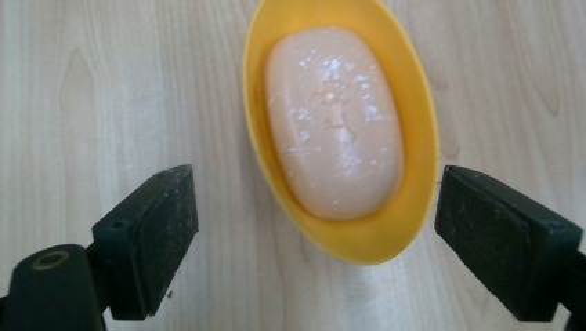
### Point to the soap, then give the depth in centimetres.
column 335, row 117, 12.8 cm

